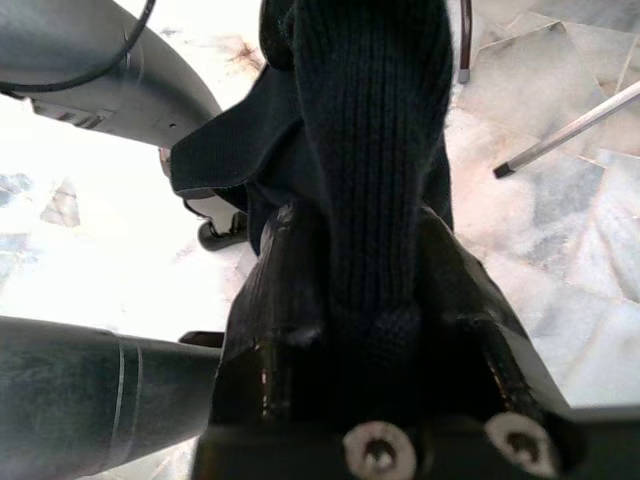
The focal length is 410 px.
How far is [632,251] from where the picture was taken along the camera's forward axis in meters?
0.786

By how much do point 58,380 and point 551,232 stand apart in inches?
33.35

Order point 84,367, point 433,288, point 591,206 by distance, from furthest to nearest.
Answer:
point 591,206, point 84,367, point 433,288

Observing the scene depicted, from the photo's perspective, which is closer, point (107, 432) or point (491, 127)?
point (107, 432)

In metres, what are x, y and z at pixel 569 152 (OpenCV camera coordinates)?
(0.524, -0.170, 0.848)

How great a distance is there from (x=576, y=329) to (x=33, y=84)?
0.871 metres

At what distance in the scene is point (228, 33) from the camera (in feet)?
3.229

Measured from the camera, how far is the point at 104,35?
0.259 m

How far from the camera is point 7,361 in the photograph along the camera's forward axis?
0.642ft

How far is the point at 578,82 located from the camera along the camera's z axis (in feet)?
2.929

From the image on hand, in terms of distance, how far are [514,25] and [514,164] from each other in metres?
0.379

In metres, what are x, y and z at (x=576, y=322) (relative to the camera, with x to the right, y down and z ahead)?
(0.481, 0.168, 0.756)

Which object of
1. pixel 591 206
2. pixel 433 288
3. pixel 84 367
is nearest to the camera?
pixel 433 288

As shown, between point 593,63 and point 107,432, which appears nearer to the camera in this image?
point 107,432

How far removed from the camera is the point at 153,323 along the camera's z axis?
82.3 cm

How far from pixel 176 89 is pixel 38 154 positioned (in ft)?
2.839

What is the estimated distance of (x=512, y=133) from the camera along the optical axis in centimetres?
86.8

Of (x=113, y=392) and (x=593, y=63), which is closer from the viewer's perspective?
(x=113, y=392)

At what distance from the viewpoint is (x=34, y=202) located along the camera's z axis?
938 millimetres

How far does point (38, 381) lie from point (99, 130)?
197mm

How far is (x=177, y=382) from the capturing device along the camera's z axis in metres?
0.270

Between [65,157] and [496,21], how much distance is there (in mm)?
1076

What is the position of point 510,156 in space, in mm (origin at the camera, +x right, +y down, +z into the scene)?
(401, -162, 853)
